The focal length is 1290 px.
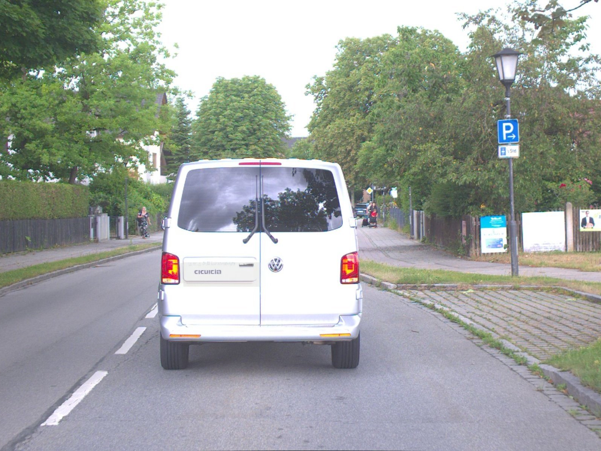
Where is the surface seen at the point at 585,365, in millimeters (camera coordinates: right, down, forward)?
(2509, 1220, 11337)

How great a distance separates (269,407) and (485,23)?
2194 cm

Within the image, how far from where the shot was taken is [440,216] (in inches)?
1668

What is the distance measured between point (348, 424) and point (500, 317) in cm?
841

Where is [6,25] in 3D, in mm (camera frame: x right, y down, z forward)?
(-4600, -3101, 20123)

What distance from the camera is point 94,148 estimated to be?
50.5 meters

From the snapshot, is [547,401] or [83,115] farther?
[83,115]

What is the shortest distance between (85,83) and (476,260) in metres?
29.3

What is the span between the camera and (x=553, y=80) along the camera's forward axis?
29.0 m

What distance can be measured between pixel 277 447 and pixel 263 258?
299cm

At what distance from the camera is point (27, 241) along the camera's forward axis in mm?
41102

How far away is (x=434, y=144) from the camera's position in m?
31.9

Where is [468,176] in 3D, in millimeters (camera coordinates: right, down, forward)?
(3967, -1138, 30382)

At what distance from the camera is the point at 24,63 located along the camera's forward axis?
22.4 m

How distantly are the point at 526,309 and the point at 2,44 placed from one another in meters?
9.19

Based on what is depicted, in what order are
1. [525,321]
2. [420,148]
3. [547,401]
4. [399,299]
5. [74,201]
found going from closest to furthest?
[547,401]
[525,321]
[399,299]
[420,148]
[74,201]

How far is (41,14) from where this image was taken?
20088mm

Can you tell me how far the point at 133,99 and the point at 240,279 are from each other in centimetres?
4010

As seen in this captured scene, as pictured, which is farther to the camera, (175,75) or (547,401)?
(175,75)

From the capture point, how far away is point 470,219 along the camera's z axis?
1307 inches

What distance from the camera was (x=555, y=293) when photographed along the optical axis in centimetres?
2111

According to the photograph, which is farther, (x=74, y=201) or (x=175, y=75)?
(x=175, y=75)

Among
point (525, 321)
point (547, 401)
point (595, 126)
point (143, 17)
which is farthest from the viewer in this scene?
point (143, 17)
